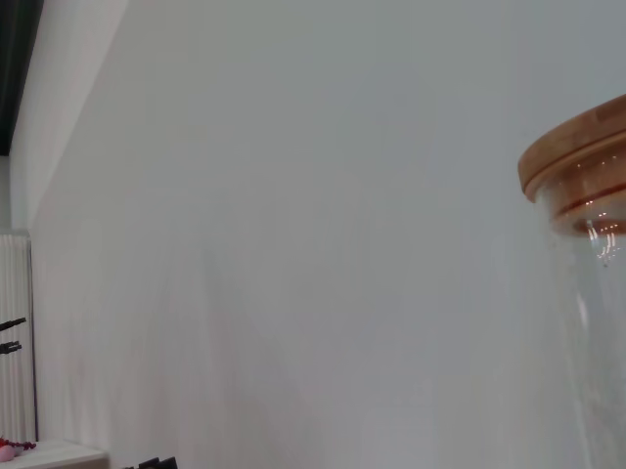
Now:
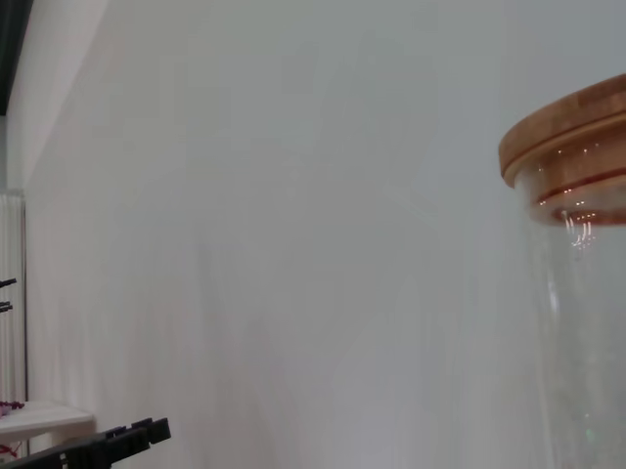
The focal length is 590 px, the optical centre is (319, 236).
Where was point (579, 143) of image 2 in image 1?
[597, 156]
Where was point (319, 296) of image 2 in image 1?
[334, 320]
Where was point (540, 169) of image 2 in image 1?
[560, 183]
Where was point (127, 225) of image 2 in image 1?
[136, 259]
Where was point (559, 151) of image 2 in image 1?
[579, 165]
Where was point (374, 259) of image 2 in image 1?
[388, 280]
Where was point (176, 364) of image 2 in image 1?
[191, 397]
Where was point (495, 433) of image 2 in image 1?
[521, 449]
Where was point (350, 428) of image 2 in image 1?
[373, 452]
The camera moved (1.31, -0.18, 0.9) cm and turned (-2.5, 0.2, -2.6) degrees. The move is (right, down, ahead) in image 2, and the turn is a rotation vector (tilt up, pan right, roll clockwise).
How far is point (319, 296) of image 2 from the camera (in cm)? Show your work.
In image 1: (334, 320)
Lens distortion: small
Corrected for the turn = (334, 320) rotated by (2.5, -0.2, 2.6) degrees = (329, 294)
Disparity in x = 329 - 319 = 10 px
Pixels from centre = 329 - 319 = 10 px
Depth = (focal length * move right - pixels from centre * move ahead) / disparity = (590 * 1.31 - 10 * 0.9) / 10 = (772.9 - 9) / 10 = 763.9 / 10 = 76.4 cm
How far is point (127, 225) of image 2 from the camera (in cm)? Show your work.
In image 1: (136, 259)
Lens distortion: small
Corrected for the turn = (136, 259) rotated by (2.5, -0.2, 2.6) degrees = (134, 225)
Disparity in x = 134 - 127 = 7 px, too small to triangulate
Estimated depth ≈ 147.3 cm
